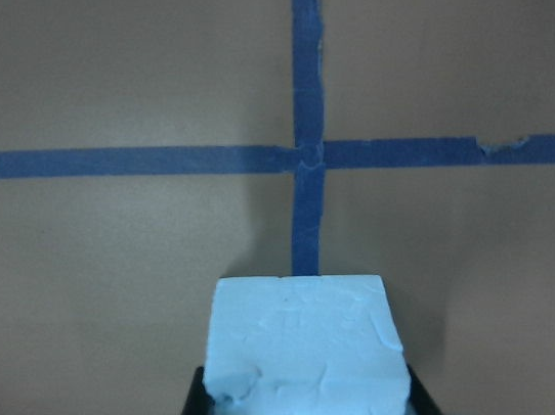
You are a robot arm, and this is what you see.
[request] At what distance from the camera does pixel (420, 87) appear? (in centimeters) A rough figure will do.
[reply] Around 15 cm.
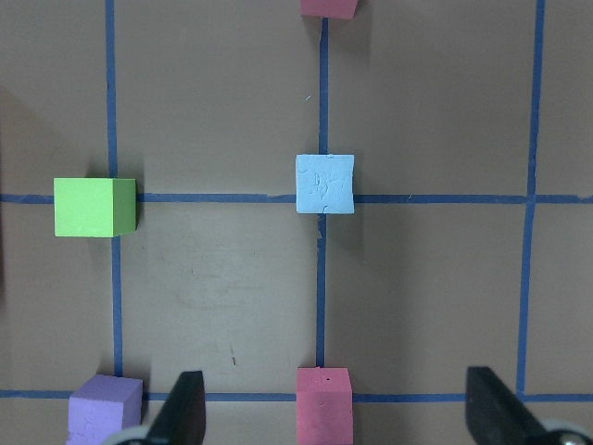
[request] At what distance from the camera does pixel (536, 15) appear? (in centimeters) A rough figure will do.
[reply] Around 48 cm.
